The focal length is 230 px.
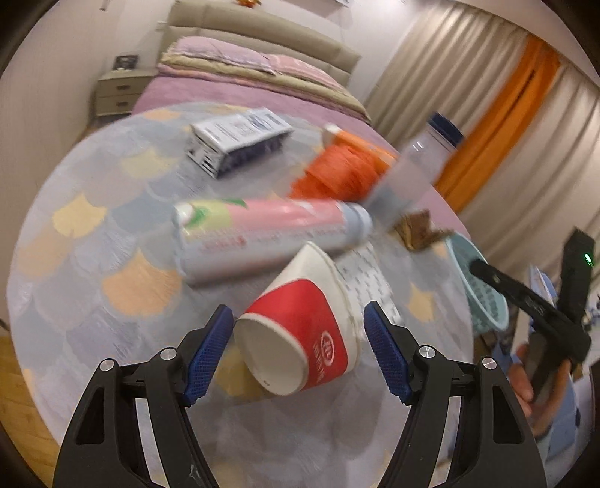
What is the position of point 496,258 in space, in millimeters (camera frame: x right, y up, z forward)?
(1579, -77, 1365)

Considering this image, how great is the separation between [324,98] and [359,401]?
185.2cm

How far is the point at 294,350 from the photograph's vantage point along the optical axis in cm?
8.7

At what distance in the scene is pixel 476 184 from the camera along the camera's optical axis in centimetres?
146.0

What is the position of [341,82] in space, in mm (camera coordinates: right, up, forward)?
(421, 1734, 1921)

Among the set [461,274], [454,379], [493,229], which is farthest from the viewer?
[493,229]

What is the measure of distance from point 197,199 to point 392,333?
0.183 metres

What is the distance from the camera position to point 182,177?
0.195 m

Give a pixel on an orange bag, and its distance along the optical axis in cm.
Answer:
(338,172), 21.4 cm

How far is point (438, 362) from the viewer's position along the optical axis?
2.51 inches

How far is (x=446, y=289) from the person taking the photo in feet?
0.892

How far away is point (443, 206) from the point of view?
1167 mm

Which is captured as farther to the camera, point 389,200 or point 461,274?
point 461,274

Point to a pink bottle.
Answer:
(263,232)

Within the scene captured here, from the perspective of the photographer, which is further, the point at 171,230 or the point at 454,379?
the point at 171,230

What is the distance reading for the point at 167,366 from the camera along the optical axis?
0.202ft

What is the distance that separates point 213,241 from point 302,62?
1.937 m

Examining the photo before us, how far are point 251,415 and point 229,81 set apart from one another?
60.45 inches

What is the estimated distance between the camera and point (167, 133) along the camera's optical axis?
0.222 meters
